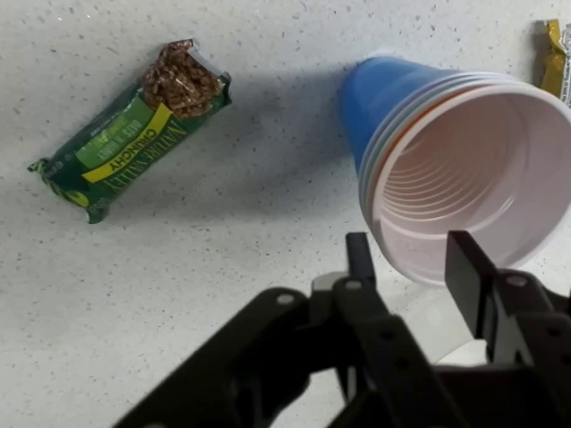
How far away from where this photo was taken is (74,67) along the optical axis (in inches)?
10.89

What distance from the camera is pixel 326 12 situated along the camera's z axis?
274mm

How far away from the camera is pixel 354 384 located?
10.7 centimetres

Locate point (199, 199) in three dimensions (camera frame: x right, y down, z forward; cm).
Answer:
(-5.8, -1.0, 32.5)

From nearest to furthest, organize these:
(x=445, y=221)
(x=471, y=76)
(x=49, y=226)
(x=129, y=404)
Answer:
(x=471, y=76), (x=445, y=221), (x=49, y=226), (x=129, y=404)

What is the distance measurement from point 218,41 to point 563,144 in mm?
192

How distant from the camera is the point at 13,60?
272 mm

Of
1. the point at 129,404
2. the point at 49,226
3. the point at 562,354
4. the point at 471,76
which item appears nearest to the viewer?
the point at 562,354

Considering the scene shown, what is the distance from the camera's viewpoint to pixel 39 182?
307mm

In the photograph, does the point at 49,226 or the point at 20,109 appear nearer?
the point at 20,109

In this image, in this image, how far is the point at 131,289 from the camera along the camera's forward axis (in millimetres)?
356

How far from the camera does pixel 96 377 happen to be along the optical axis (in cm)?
39.7

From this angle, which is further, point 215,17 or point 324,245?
point 324,245

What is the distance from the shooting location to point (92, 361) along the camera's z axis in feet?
1.27

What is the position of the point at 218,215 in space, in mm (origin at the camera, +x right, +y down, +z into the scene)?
(-46, 1, 333)

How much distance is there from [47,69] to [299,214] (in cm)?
17.7

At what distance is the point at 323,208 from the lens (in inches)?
13.39

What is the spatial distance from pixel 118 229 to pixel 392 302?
22.4 cm

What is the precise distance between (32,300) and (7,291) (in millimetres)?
17

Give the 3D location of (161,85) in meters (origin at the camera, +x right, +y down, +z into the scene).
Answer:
(-0.068, -0.071, 0.265)

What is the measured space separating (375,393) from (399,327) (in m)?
0.02

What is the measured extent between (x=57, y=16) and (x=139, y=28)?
1.62 inches

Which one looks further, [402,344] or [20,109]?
[20,109]
